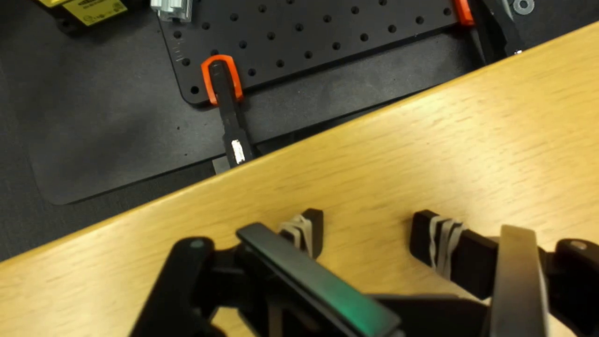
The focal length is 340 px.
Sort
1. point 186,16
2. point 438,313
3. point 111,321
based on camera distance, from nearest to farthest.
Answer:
point 438,313 < point 111,321 < point 186,16

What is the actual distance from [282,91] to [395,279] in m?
0.201

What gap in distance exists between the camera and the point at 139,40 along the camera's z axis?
31.7 centimetres

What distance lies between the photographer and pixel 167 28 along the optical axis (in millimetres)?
303

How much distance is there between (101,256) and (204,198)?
0.055 m

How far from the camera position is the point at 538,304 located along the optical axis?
8.3cm

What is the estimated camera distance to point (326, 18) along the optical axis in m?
0.301

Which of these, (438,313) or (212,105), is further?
(212,105)

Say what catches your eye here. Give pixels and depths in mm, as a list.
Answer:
- black perforated plate (300, 42): 298 mm
- orange-tipped clamp (222, 79): 279 mm

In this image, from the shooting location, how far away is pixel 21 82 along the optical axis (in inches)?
12.58

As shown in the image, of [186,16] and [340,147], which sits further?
[186,16]

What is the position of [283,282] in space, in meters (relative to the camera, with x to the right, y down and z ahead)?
(-0.005, 0.032, 0.098)

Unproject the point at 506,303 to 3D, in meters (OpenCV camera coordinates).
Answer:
(0.049, 0.032, 0.082)

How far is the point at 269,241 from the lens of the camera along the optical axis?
111 mm

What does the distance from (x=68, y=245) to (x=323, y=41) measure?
0.782 ft

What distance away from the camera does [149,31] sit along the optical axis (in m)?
0.317

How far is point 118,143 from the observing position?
0.316 meters

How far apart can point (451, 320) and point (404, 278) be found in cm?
7.7
